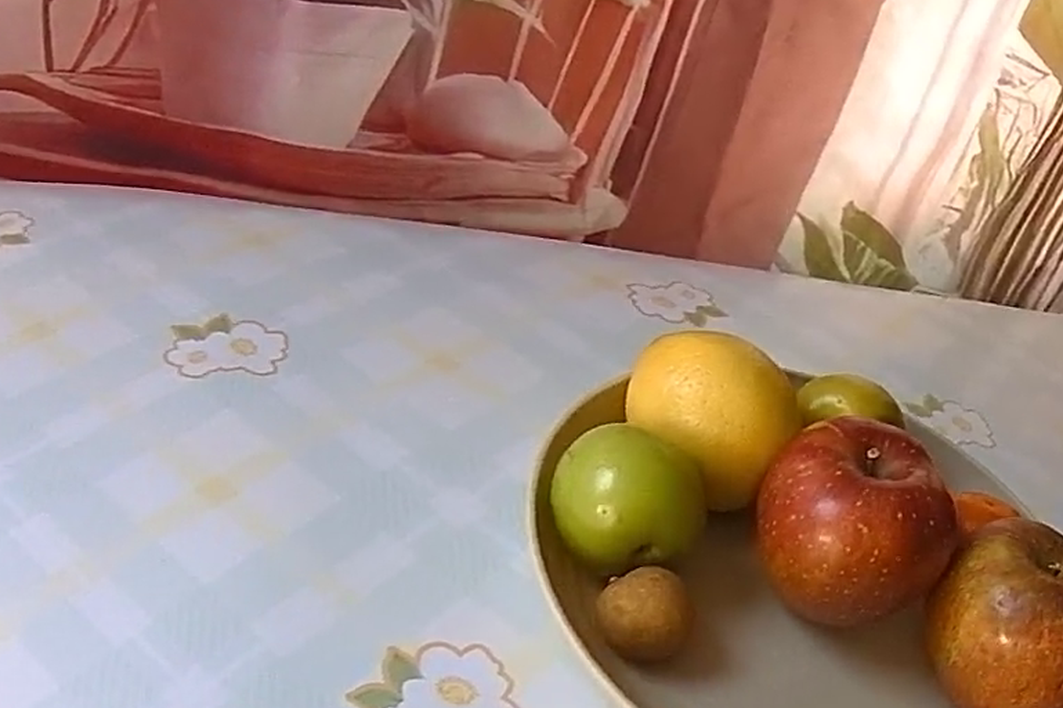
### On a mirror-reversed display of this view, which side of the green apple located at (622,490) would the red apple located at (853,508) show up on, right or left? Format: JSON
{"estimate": "left"}

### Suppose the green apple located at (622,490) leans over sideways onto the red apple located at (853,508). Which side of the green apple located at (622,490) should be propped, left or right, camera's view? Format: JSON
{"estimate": "right"}

